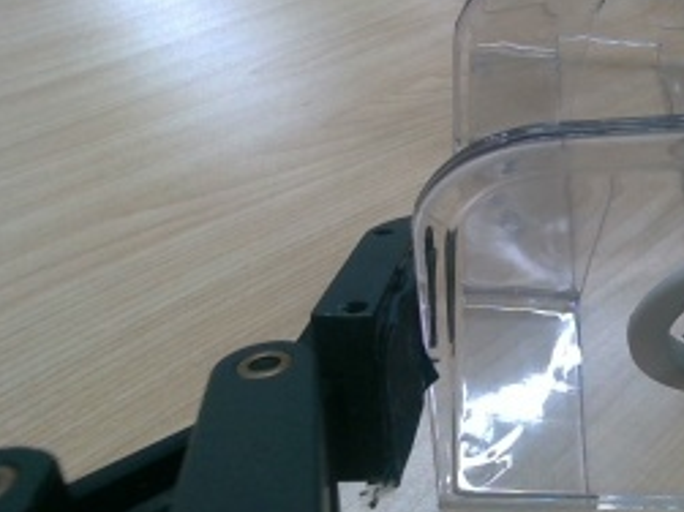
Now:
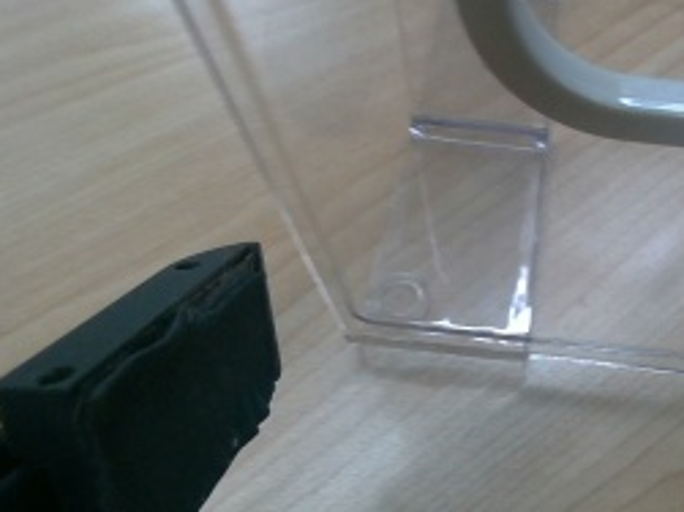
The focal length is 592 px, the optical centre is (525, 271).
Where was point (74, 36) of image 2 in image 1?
[111, 199]
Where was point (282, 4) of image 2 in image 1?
[297, 165]
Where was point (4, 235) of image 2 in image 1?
[46, 396]
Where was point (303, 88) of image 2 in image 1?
[317, 248]
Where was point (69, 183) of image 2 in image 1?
[106, 344]
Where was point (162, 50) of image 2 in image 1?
[189, 211]
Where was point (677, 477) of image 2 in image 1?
out of view
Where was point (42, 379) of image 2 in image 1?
on the gripper
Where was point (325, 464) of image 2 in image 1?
out of view
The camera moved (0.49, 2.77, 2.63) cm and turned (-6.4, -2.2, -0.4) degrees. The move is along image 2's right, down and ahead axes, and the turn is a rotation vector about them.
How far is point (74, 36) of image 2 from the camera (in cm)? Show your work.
Same point in image 1: (111, 199)
Lens distortion: small
Without the rotation = (111, 199) rotated by (6.4, 2.2, 0.4) degrees = (137, 131)
Disparity in y = 131 - 36 = 95 px
Pixels from centre = 131 - 271 = -140 px
Depth = (focal length * move down - pixels from centre * move ahead) / disparity = (592 * 2.77 - (-140) * 2.63) / 95 = (1639.84 - (-368.2)) / 95 = 2008.04 / 95 = 21.1 cm
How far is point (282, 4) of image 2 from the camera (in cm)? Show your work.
Same point in image 1: (297, 165)
Lens distortion: small
Without the rotation = (297, 165) rotated by (6.4, 2.2, 0.4) degrees = (318, 96)
Disparity in y = 96 - 4 = 92 px
Pixels from centre = 96 - 271 = -175 px
Depth = (focal length * move down - pixels from centre * move ahead) / disparity = (592 * 2.77 - (-175) * 2.63) / 92 = (1639.84 - (-460.25)) / 92 = 2100.09 / 92 = 22.8 cm
